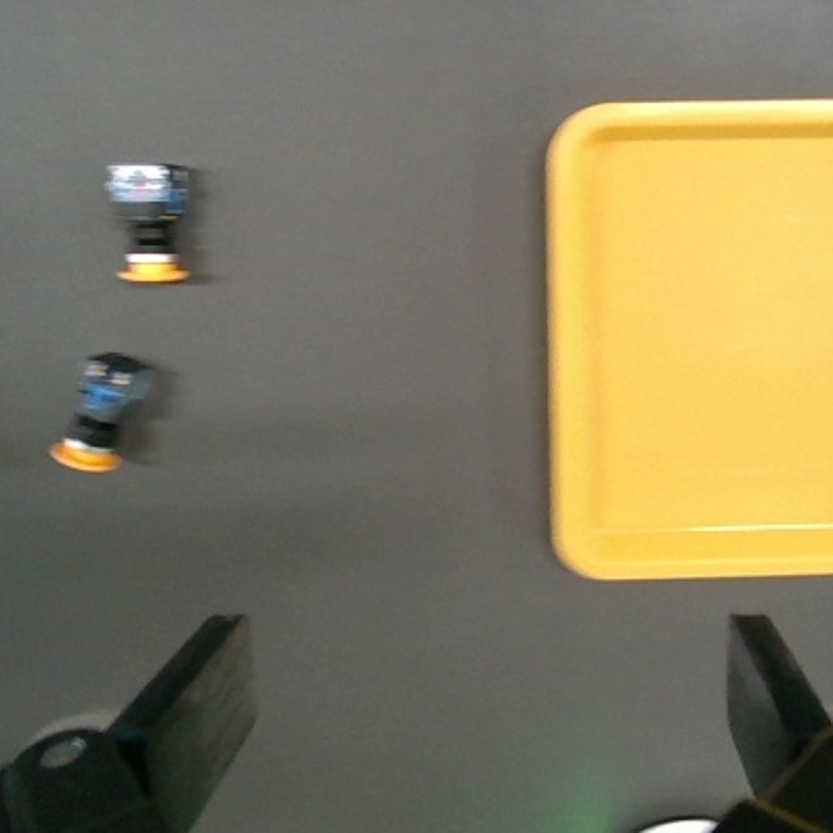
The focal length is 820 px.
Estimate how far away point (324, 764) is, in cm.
66.7
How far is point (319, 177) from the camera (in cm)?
55.2
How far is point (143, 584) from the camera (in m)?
0.626
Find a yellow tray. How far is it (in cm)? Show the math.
Location: (575, 334)
Edge pixels: (753, 100), (760, 575)
Size in the image = sqrt((760 - 753)^2 + (575 - 100)^2) = 475 px
True size: about 33.7 cm
Distance = focal length * true size / size in the image = 820 * 33.7 / 475 = 58.2 cm
